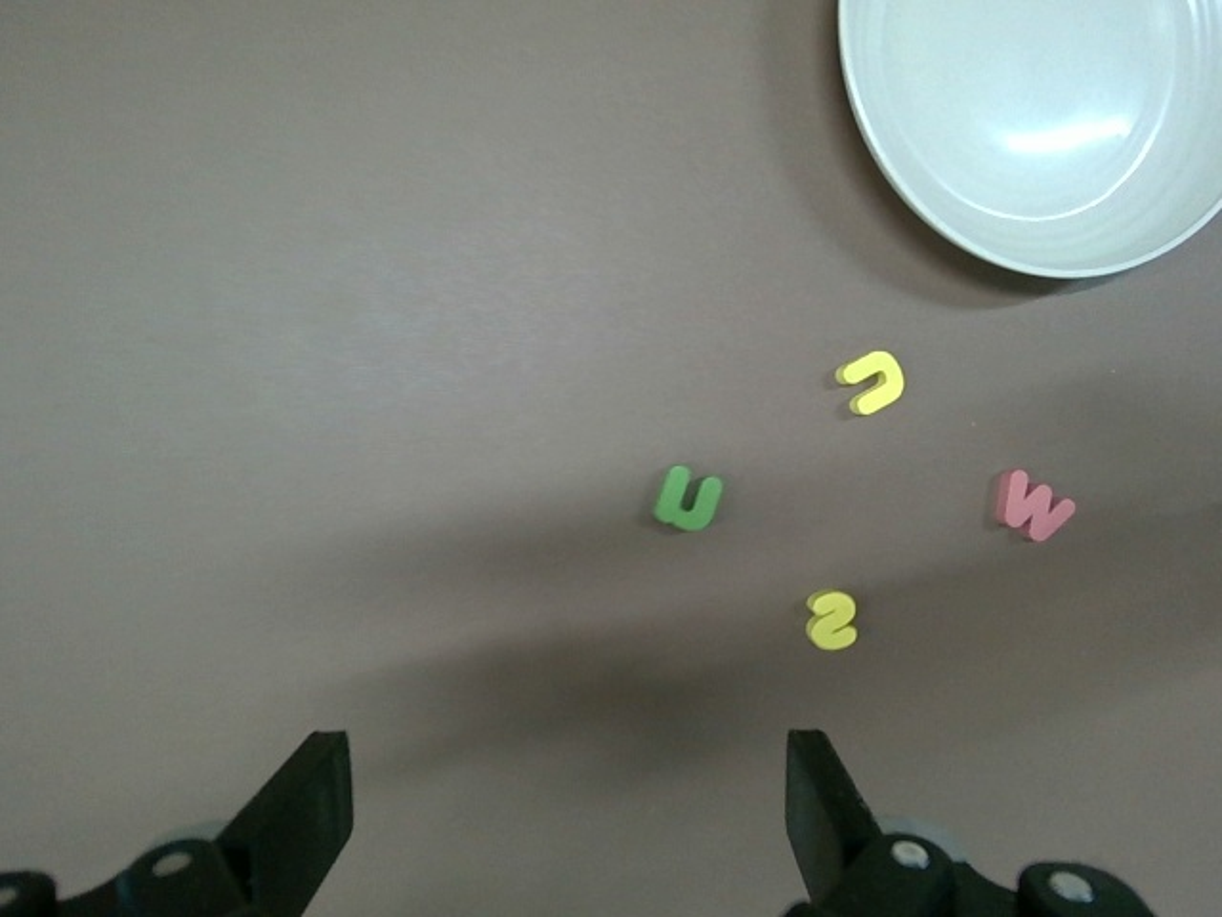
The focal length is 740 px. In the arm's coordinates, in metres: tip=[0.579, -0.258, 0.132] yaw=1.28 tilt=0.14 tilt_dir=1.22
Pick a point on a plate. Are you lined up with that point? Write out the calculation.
Plate: pixel (1045, 128)
Spot straight below the gripper: (544, 588)
Gap right in the picture ≈ 0.220 m
Gap up in the picture ≈ 0.188 m
Picture right, in the arm's axes = (cos(yaw), sin(yaw)) = (cos(1.28), sin(1.28)) = (0.287, 0.958)
Picture up, in the arm's axes = (-sin(yaw), cos(yaw)) = (-0.958, 0.287)
Move = gap right × picture right + gap up × picture up = 0.220 × (0.287, 0.958) + 0.188 × (-0.958, 0.287) = (-0.117, 0.265) m
Target = tip + move = (0.579, -0.258) + (-0.117, 0.265) = (0.462, 0.007) m
Length of the move = √((-0.117)² + 0.265²) = 0.290 m
Lined up (within 0.02 m)? 0.290 ≥ 0.02, so no
